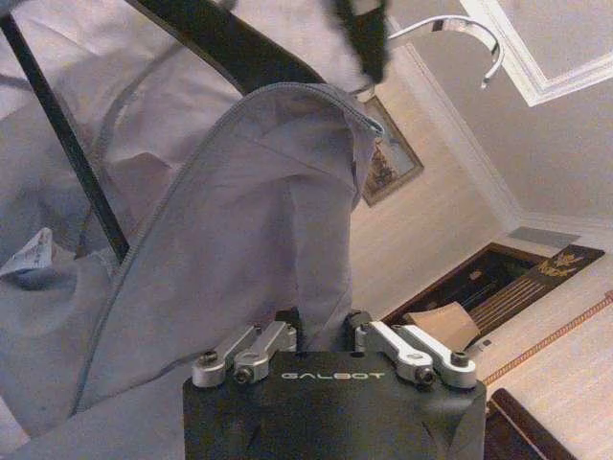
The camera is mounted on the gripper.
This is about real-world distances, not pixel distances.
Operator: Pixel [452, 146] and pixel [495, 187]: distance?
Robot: 0.57 m
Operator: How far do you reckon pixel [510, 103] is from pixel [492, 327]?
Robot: Estimated: 1.58 m.
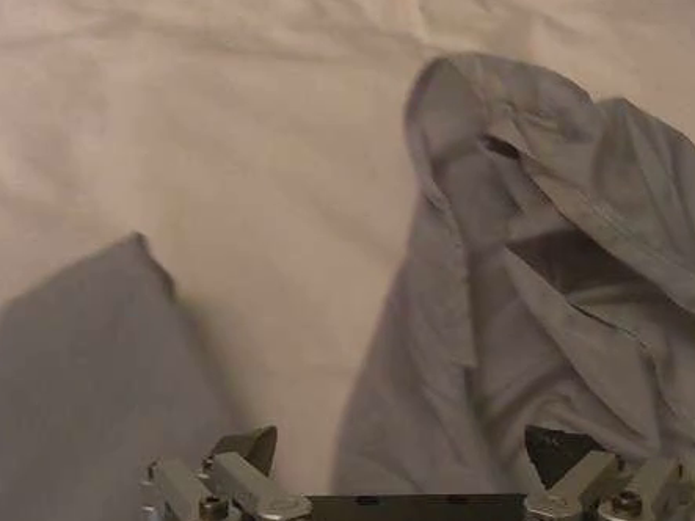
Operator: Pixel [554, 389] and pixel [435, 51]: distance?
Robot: 0.28 m
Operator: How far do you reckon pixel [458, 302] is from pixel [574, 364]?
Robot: Estimated: 0.06 m.
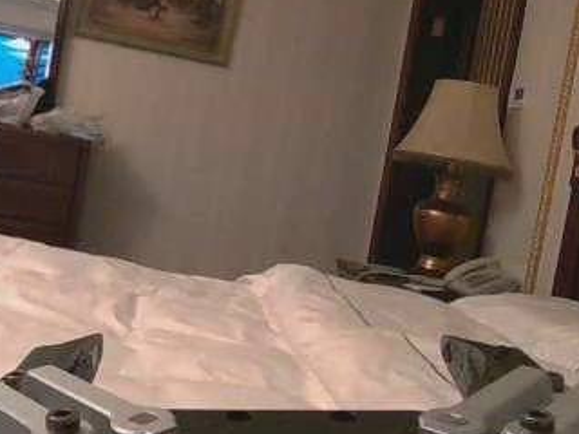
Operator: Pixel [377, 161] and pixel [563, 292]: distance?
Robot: 1.91 m
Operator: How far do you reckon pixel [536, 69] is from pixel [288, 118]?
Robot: Estimated: 1.52 m.
